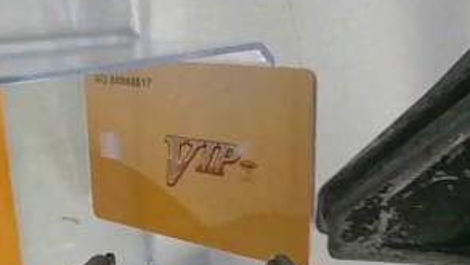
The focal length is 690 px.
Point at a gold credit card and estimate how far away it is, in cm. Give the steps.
Pixel: (198, 127)
Endpoints: (192, 241), (205, 64)
Apparent span = sqrt((205 - 192)**2 + (241 - 64)**2) = 177 px
Actual span ~ 4.9 cm
Distance = focal length * actual span / apparent span = 690 * 4.9 / 177 = 19.1 cm
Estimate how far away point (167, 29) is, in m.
0.25
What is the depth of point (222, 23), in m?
0.26
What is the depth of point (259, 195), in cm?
17.6
